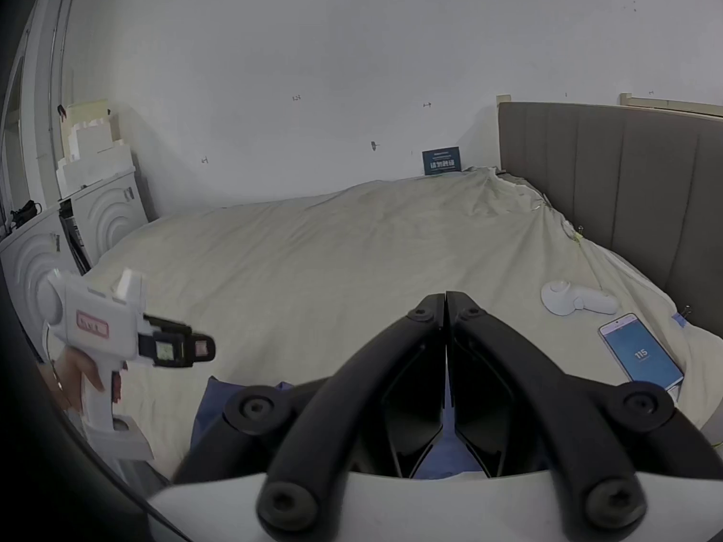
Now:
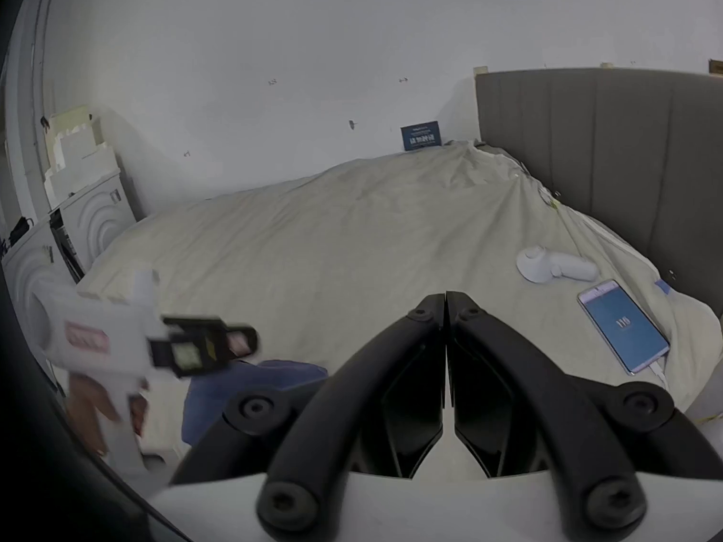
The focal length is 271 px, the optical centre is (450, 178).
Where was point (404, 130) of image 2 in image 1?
[425, 154]
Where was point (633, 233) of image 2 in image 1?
[652, 268]
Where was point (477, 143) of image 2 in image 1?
[498, 171]
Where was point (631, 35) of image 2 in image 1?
[649, 65]
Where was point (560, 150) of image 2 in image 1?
[584, 185]
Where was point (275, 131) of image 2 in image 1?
[296, 147]
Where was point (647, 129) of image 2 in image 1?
[672, 171]
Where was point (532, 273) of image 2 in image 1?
[556, 305]
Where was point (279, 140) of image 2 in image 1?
[300, 156]
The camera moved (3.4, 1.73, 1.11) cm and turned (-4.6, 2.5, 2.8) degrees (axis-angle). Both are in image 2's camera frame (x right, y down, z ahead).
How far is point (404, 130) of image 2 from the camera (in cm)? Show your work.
In image 1: (425, 154)
Lens distortion: small
Without the rotation = (425, 154) rotated by (4.6, -2.5, -2.8) degrees = (411, 133)
Parallax in x = 411 - 404 = 7 px, too small to triangulate
Depth ≈ 124.6 cm
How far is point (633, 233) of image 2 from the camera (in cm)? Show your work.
In image 1: (652, 268)
Lens distortion: too large to triangulate
Depth ≈ 38.6 cm
